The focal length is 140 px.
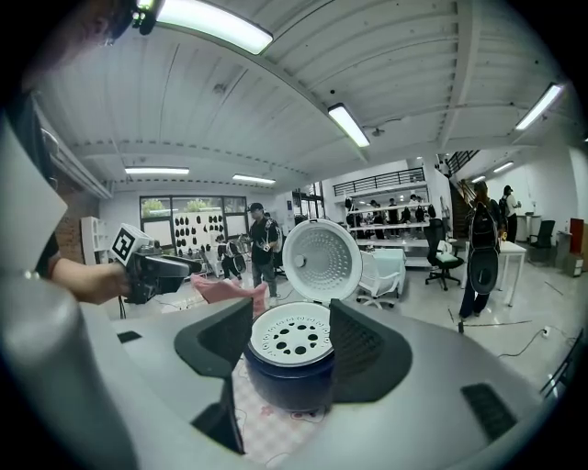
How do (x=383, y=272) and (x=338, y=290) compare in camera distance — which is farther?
(x=383, y=272)

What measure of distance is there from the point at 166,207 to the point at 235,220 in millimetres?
2310

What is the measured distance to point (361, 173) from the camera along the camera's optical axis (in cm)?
679.8

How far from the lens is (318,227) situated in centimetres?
41.4

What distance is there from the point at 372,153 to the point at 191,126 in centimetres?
389.2

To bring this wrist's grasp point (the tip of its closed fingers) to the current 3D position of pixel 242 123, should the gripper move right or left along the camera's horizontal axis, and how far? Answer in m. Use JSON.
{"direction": "left", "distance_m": 0.774}

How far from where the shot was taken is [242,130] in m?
1.909

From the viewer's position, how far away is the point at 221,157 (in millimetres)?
2475

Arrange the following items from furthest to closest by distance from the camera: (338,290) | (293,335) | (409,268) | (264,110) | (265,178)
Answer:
(265,178) > (409,268) > (264,110) > (338,290) > (293,335)

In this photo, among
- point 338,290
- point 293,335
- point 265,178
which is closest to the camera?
point 293,335

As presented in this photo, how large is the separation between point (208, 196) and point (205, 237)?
1346 millimetres

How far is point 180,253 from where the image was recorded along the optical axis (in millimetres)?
3489

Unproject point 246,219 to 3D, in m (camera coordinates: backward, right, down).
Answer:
(-5.128, -1.775, -0.486)

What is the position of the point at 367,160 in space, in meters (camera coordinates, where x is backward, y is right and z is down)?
(-3.101, 1.935, -1.877)

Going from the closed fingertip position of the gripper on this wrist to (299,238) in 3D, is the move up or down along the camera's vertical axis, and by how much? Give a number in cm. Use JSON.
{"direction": "up", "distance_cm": 3.4}

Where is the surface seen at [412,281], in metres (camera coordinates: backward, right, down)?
(-1.987, 2.182, 0.892)

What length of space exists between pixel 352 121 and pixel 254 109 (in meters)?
1.318

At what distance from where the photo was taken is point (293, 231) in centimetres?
46.1

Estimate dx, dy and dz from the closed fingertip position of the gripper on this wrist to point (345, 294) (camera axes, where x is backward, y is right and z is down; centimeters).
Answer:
(-25.5, 15.7, 12.3)

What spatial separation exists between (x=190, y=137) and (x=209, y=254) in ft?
10.557

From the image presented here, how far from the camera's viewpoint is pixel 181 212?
3.526m

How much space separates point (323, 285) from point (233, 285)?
3.415 feet

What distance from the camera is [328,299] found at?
393 millimetres

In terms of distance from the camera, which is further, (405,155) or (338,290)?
(405,155)

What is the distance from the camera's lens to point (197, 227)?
3887 mm

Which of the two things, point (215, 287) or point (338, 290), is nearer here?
point (338, 290)

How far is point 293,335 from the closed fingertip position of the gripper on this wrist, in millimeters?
308
